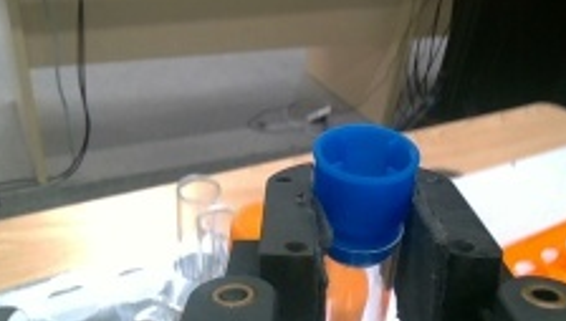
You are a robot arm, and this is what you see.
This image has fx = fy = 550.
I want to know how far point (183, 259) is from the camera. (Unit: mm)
206 mm
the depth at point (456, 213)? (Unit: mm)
91 mm
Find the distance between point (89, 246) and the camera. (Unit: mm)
351 mm
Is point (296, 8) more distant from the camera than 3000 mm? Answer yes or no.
no
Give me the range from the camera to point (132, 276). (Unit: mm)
201 mm
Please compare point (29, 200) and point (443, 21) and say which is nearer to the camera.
point (29, 200)
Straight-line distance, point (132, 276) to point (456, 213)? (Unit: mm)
142 mm
